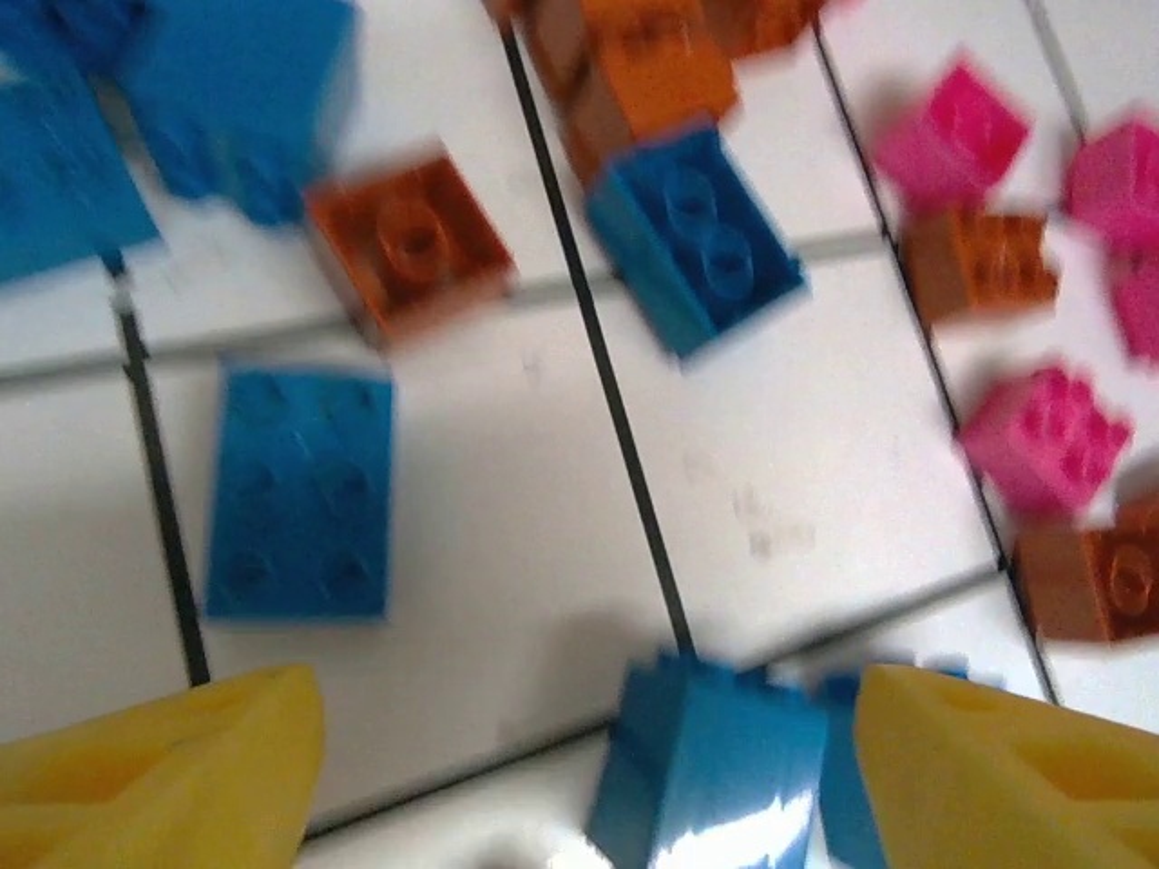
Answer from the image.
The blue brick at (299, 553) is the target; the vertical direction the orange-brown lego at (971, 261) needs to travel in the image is down.
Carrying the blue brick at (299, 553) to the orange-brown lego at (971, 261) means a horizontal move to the right in the frame.
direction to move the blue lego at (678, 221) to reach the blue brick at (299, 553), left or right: left
